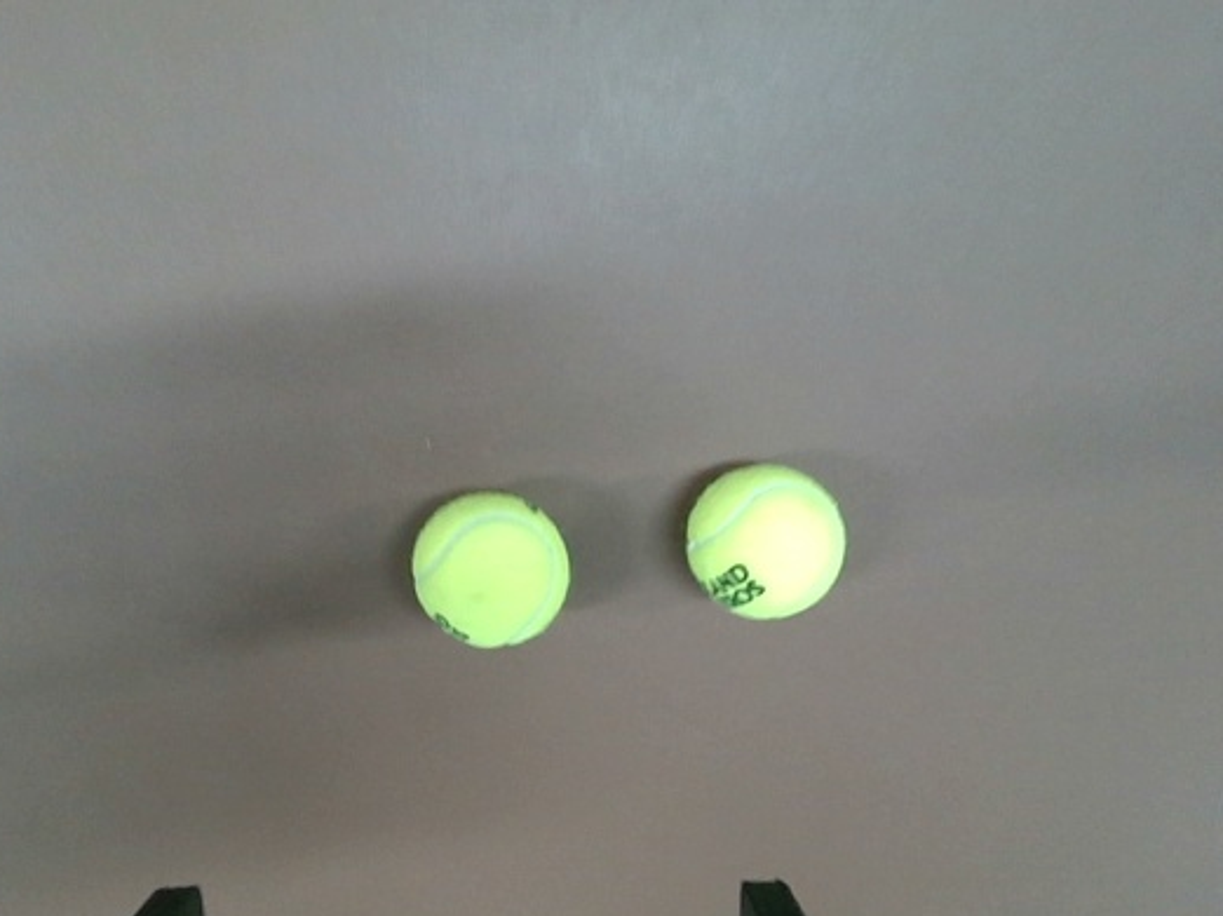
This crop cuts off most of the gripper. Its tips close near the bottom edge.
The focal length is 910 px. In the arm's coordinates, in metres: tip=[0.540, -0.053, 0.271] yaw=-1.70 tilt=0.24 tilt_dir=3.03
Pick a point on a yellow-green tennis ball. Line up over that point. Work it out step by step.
Yellow-green tennis ball: at (489, 553)
Going straight down, the gripper lands at: (498, 519)
Offset right in the picture ~ -0.004 m
Offset up in the picture ~ -0.012 m
Picture right, in the arm's axes = (cos(yaw), sin(yaw)) = (cos(-1.70), sin(-1.70)) = (-0.129, -0.992)
Picture up, in the arm's axes = (-sin(yaw), cos(yaw)) = (0.992, -0.129)
Move = offset right * picture right + offset up * picture up = -0.004 * (-0.129, -0.992) + (-0.012) * (0.992, -0.129) = (-0.011, 0.006) m
New position = tip + move = (0.540, -0.053) + (-0.011, 0.006) = (0.529, -0.047) m
Length of the move = sqrt((-0.011)**2 + 0.006**2) = 0.013 m
Lined up before the move (within 0.02 m)? 0.013 < 0.02, so yes
